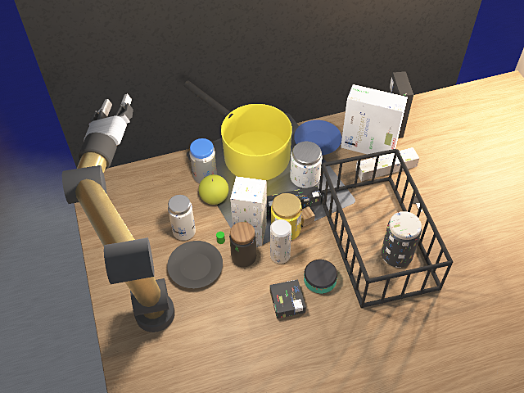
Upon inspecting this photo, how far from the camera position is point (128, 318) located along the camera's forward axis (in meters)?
1.619

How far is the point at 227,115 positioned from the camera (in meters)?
1.872

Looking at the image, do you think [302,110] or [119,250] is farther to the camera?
[302,110]

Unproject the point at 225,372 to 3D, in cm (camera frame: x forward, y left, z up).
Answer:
(153.3, 8.5, -41.4)

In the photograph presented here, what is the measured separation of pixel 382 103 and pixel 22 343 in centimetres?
164.2

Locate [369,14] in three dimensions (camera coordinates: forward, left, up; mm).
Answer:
(2169, -357, 605)

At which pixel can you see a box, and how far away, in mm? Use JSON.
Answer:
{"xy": [372, 120], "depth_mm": 1818}

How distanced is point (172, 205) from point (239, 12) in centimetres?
69.5

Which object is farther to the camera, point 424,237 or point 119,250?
point 424,237

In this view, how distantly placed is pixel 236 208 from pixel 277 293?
0.773 ft

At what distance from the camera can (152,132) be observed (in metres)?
2.286

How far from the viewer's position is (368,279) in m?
1.525

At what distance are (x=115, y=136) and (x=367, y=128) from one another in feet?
2.394

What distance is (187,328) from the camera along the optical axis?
5.254 feet

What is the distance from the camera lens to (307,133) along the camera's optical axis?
1977mm

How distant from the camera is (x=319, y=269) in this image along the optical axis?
65.26 inches

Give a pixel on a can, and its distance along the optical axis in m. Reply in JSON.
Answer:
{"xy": [280, 241], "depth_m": 1.619}

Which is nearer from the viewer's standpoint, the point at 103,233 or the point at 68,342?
the point at 103,233

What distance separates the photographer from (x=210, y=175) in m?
1.797
